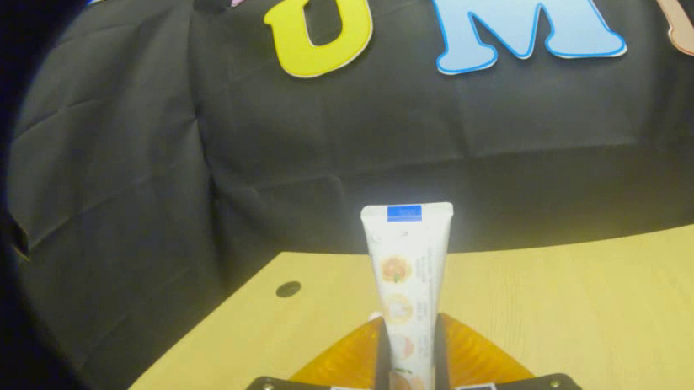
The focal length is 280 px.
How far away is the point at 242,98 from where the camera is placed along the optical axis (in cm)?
66.4

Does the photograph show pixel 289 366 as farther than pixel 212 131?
No

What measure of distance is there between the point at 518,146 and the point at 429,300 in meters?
0.424

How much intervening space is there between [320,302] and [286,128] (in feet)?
1.494

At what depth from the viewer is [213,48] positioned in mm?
654

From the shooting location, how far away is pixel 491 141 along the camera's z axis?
42.7 centimetres

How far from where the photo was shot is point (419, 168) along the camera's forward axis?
1.719 ft

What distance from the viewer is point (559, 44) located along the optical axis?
11.04 inches

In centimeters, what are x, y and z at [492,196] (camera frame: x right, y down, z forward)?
(27.3, 0.2, 45.8)

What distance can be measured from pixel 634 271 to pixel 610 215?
155 millimetres

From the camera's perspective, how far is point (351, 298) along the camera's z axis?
0.418 meters

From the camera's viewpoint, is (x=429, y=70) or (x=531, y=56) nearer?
(x=531, y=56)

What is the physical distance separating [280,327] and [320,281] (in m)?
0.139

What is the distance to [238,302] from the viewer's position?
485 mm

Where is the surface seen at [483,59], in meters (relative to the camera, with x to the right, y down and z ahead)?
(0.227, -0.283, 0.382)

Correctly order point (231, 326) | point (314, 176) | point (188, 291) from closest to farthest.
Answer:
point (231, 326), point (314, 176), point (188, 291)

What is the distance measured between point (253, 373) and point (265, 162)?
548 millimetres

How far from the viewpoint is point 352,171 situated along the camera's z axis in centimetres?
60.7

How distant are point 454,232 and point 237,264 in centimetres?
66.1

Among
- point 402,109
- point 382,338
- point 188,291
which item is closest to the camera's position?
point 382,338

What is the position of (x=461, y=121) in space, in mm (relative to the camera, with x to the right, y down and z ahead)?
(204, -157, 448)

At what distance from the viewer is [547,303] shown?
0.256 metres
